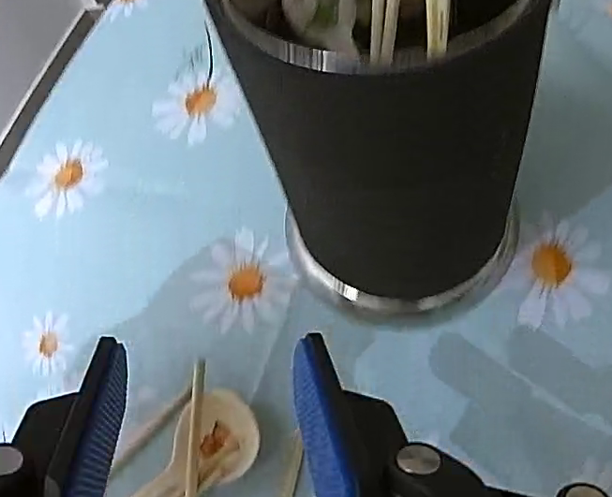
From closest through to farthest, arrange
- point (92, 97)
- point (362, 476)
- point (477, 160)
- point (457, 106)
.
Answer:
point (362, 476), point (457, 106), point (477, 160), point (92, 97)

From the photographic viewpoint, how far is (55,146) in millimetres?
363

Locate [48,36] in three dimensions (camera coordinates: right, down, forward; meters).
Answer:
(-0.820, -0.692, 1.638)

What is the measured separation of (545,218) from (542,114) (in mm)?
67

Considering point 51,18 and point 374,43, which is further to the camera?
point 51,18

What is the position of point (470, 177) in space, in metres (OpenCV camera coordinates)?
(0.053, -0.022, 0.180)

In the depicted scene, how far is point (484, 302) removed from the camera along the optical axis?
0.872 ft

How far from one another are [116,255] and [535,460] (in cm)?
24.5

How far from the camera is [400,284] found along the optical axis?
248mm

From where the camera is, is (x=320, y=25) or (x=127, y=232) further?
(x=127, y=232)

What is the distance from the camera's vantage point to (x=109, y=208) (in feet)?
1.085

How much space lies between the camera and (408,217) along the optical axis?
0.197 meters

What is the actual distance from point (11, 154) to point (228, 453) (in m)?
1.628

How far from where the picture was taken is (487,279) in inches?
10.53

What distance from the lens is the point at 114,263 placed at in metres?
0.312

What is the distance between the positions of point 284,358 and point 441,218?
112mm

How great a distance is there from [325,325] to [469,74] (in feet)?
0.538

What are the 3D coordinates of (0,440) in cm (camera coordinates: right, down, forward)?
(-16.4, 11.0, 27.3)

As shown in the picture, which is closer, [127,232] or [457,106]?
[457,106]

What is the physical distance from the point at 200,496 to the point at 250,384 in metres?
0.059

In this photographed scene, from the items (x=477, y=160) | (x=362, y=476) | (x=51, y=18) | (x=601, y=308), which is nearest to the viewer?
(x=362, y=476)

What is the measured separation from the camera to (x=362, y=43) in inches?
8.80

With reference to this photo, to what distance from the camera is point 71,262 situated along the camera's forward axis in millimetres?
317
